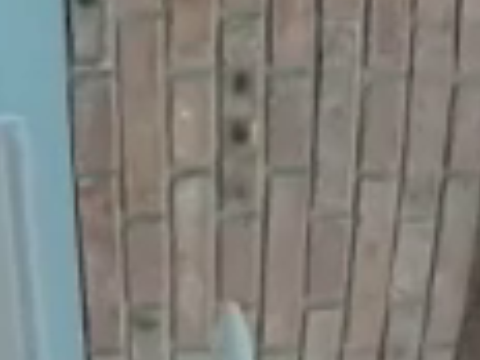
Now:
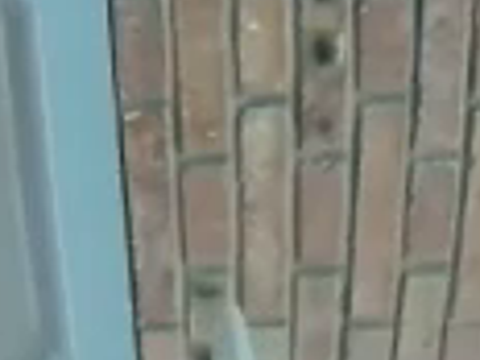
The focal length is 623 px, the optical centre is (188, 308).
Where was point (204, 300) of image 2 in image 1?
[144, 331]
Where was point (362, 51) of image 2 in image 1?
[270, 134]
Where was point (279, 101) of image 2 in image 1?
[204, 173]
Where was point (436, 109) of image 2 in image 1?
[330, 179]
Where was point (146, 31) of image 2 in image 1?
[98, 116]
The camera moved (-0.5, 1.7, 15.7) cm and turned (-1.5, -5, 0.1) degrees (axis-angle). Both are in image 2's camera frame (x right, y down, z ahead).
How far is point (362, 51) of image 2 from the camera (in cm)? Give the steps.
Same point in image 1: (270, 134)
Lens distortion: too large to triangulate
Depth: about 57.2 cm
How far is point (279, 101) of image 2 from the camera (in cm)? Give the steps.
Same point in image 1: (204, 173)
Lens distortion: too large to triangulate
Depth: about 59.6 cm
